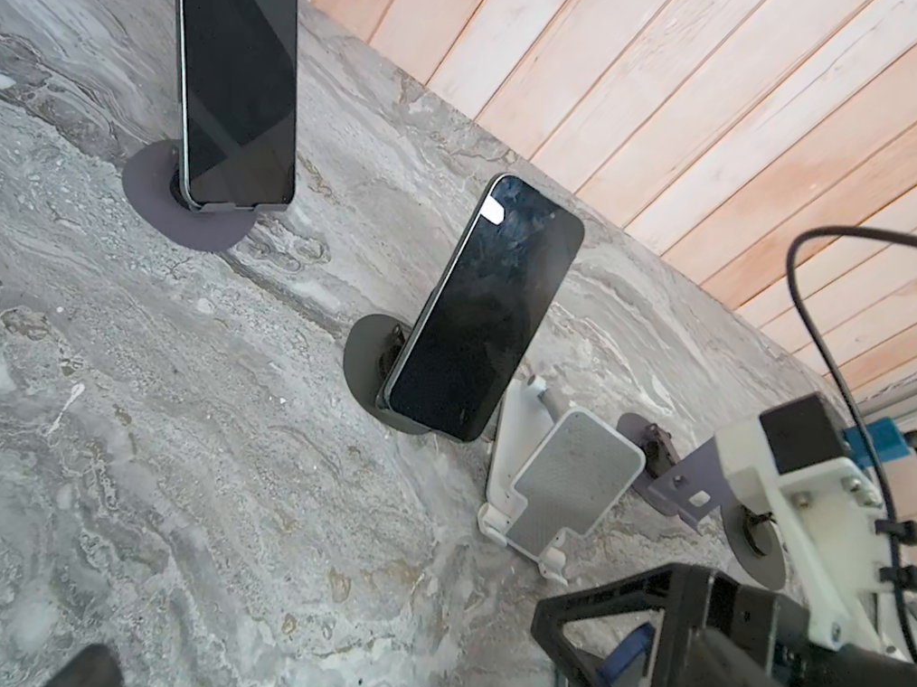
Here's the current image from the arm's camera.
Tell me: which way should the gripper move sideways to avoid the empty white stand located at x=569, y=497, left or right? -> Left.
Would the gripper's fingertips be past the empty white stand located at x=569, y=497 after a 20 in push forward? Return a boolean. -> True
